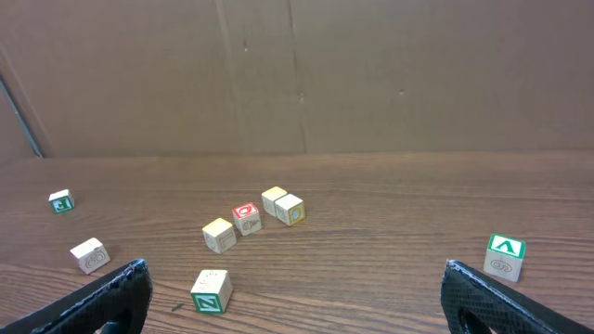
Teleop here, how wide is the green-marked block at (211, 289) so I can set the jaws? It measures about 42 mm.
